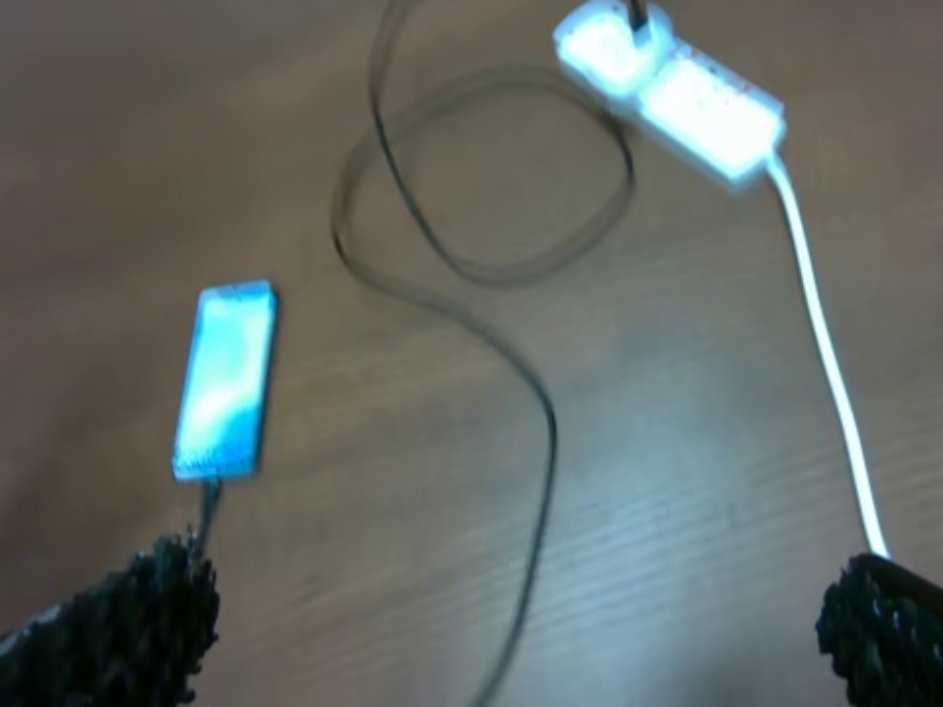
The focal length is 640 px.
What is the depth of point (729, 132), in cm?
46.5
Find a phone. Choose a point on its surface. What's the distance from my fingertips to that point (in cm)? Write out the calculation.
Where the fingertips would meet: at (533, 585), depth ≈ 9.5 cm
Phone: at (232, 342), depth ≈ 52.8 cm
Ahead = object depth − fingertip depth = 52.8 − 9.5 = 43.3 cm
Right of the fingertips ≈ -25.1 cm
Down from the fingertips ≈ -4.2 cm
Straight-line distance = √(ahead² + right² + down²) = √(43.3² + (-25.1)² + (-4.2)²) = 50.2 cm
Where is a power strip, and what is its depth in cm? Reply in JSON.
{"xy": [712, 116], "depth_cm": 47.3}
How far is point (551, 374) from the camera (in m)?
0.459
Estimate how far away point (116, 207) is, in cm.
63.9
